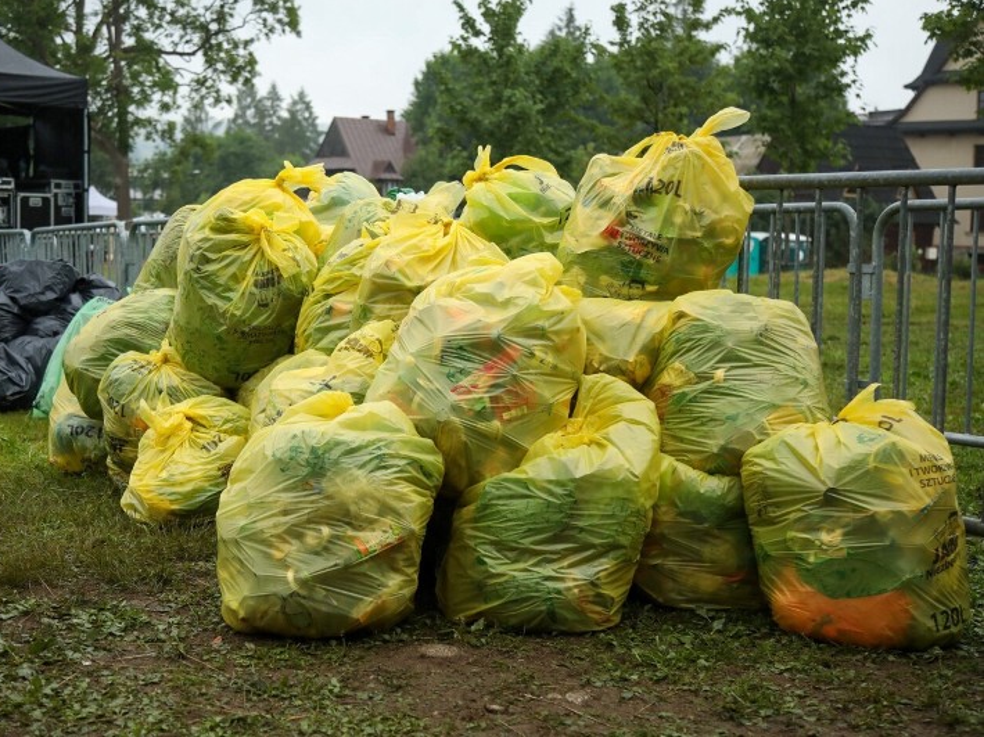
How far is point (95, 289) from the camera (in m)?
8.49
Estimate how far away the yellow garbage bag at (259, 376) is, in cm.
480.1
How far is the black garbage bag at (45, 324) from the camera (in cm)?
814.1
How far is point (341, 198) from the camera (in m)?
5.87
